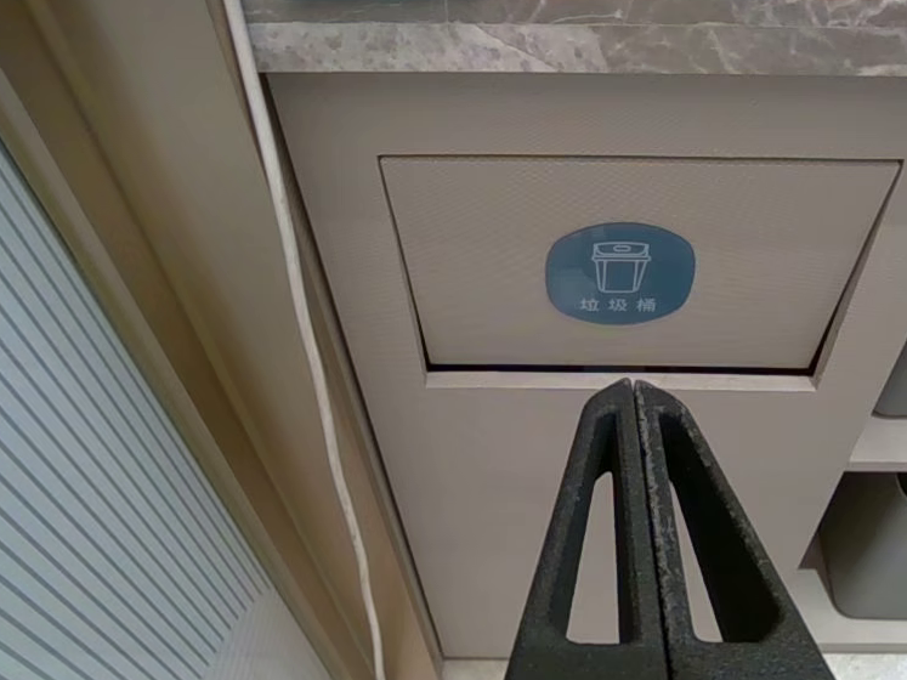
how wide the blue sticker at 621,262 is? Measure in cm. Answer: Width-wise, the blue sticker at 621,262 comes in at 10 centimetres.
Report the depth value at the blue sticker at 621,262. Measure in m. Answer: The blue sticker at 621,262 is at a depth of 0.53 metres.
